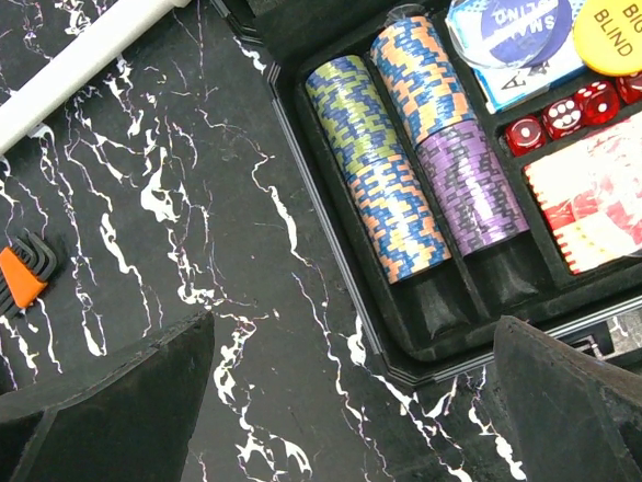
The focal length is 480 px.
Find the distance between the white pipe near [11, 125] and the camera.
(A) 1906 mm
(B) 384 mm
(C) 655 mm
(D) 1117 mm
B
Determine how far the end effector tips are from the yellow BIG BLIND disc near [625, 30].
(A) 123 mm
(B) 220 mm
B
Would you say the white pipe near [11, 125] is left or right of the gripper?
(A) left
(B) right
A
